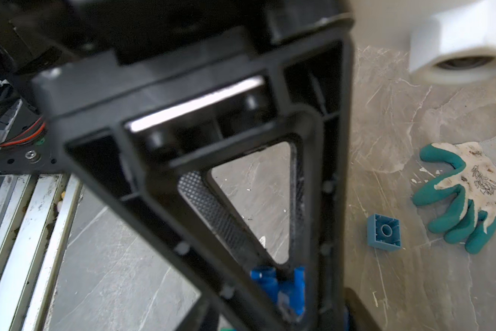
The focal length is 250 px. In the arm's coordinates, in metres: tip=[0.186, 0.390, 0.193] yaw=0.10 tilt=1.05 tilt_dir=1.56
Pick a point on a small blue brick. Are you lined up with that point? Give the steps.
Small blue brick: at (384, 227)
Going straight down, the gripper lands at: (241, 320)
Error right in the image: about 0.160 m
Error up in the image: about 0.090 m
Image right, in the arm's axes = (cos(yaw), sin(yaw)) = (cos(0.10), sin(0.10)) = (0.995, 0.100)
Image up, in the arm's axes = (-sin(yaw), cos(yaw)) = (-0.100, 0.995)
Move = error right * image right + error up * image up = 0.160 * (0.995, 0.100) + 0.090 * (-0.100, 0.995) = (0.150, 0.106) m
Target = tip + move = (0.186, 0.390) + (0.150, 0.106) = (0.336, 0.496) m
Distance to move = sqrt(0.150^2 + 0.106^2) = 0.184 m
Lined up (within 0.02 m)? 0.184 >= 0.02, so no
